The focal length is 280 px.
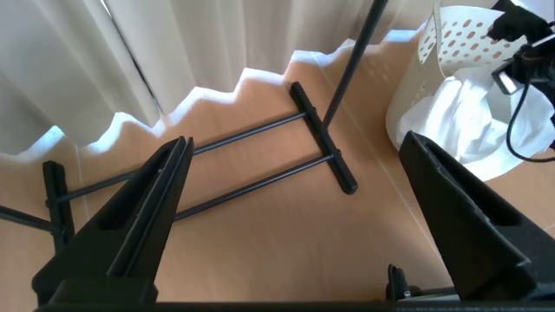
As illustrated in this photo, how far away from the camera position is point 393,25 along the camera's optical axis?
1.025 meters

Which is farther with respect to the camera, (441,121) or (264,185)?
(264,185)

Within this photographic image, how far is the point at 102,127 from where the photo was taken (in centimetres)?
83.2

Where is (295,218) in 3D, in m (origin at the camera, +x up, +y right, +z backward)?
(-0.175, 0.055, -0.787)

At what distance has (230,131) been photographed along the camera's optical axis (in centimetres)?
90.1

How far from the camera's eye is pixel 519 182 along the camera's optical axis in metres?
0.879

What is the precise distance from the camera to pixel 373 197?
2.712 ft

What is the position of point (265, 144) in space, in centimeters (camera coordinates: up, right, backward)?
(3.6, -2.9, -88.5)

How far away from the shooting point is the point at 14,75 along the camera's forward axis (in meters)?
0.562

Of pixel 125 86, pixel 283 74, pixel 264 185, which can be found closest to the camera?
pixel 125 86

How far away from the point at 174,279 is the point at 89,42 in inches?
22.64

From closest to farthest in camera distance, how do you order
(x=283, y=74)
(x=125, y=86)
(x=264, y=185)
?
(x=125, y=86) → (x=264, y=185) → (x=283, y=74)

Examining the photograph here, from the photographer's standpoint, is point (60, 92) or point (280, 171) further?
point (280, 171)

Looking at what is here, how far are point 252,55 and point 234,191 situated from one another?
0.435 metres

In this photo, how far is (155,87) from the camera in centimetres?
75.8

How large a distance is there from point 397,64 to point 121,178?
1023 mm

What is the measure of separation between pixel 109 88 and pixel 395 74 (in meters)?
0.946

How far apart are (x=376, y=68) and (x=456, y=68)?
0.260m

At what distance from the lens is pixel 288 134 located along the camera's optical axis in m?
0.904

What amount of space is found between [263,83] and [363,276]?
26.56 inches

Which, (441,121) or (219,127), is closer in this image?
(441,121)

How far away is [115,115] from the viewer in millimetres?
877

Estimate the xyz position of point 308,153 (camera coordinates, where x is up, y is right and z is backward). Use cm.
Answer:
(0.6, 10.1, -87.8)
